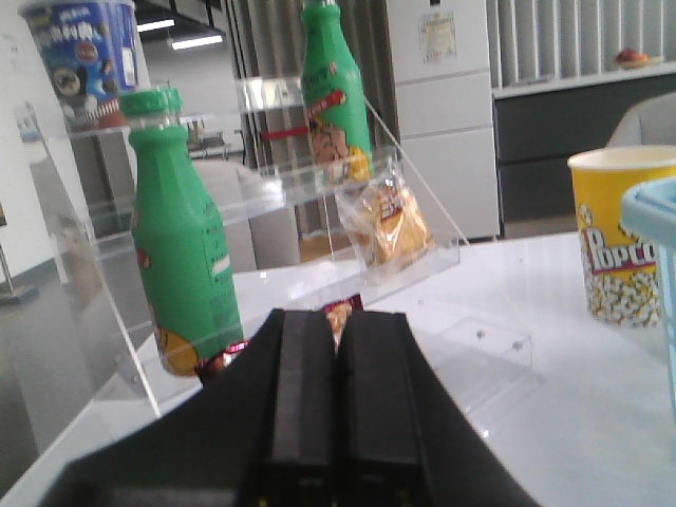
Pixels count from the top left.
what is distance of the spot at <203, 443> to the camera
Measure in centimeters. Answer in a sentence.
That's 6.8 cm.
How distant is the spot at <175, 480> from the spot at <203, 326>? Measure in centimeters. Answer in a sentence.
The distance is about 33.7 cm.
Let me check the distance from the spot at <518, 389> to the spot at <123, 336>. Measure in centimeters. Tell me briefly.
About 35.1 cm.
Give me the range from the camera to the spot at <203, 326>. Measure in centimeters. Answer in a sentence.
It's about 38.4 cm away.
